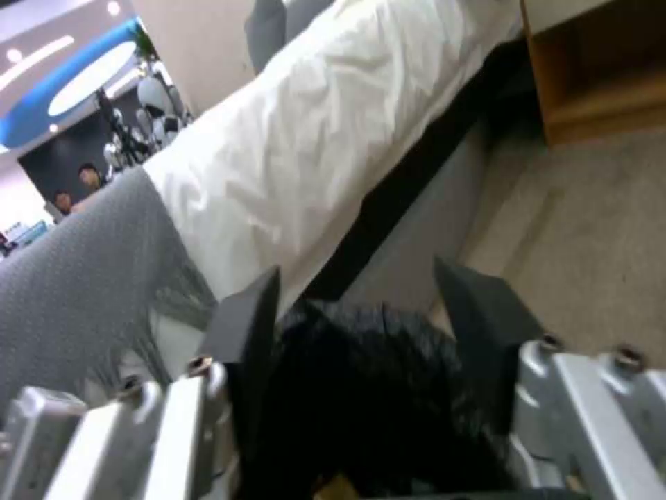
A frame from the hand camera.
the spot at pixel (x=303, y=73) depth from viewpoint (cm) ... 64.3
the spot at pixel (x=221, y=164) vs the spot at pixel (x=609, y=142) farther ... spot at pixel (x=609, y=142)
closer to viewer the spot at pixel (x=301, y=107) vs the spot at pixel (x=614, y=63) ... spot at pixel (x=301, y=107)
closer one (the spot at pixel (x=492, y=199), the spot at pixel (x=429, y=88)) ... spot at pixel (x=429, y=88)
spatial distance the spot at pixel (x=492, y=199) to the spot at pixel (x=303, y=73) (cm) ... 70.2
